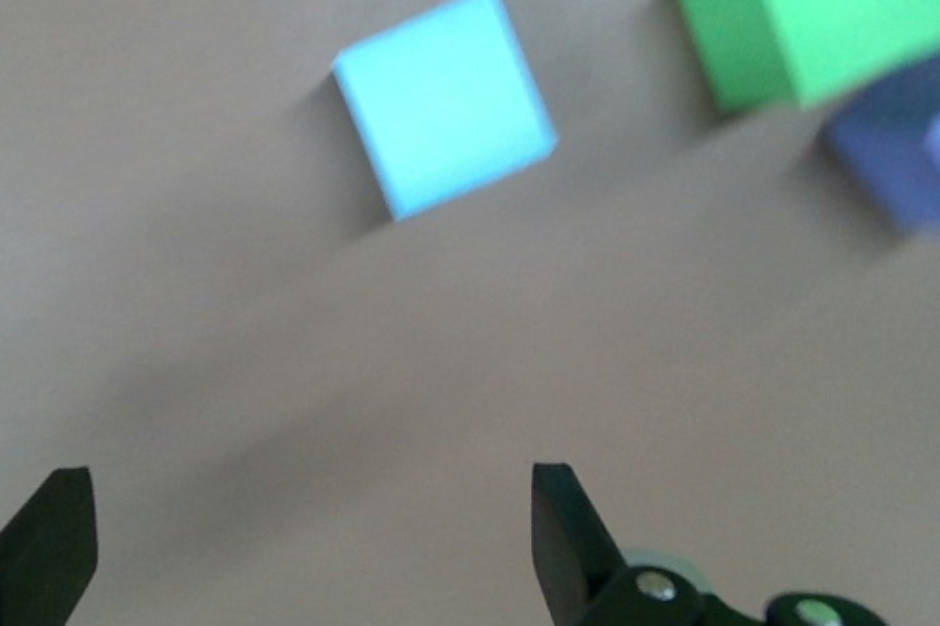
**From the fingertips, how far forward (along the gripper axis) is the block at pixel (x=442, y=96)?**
9.9 cm

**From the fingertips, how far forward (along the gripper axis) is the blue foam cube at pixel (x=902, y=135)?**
12.5 cm

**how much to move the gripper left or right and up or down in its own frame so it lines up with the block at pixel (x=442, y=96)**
3.8 cm to the right, then 8.6 cm up

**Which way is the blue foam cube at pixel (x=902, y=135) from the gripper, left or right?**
right

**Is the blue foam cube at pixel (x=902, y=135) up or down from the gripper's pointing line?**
up

